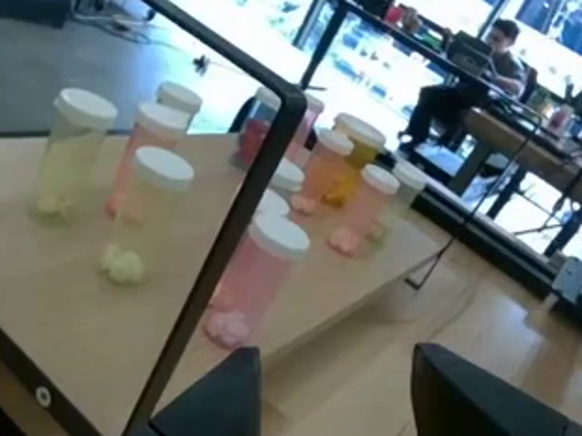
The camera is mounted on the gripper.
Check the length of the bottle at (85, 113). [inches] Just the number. 2.7
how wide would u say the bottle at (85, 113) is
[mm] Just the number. 23
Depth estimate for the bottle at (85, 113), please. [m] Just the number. 0.281
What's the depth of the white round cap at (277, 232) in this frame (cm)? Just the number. 26.4
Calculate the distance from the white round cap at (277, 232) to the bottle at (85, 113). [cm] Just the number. 10.7
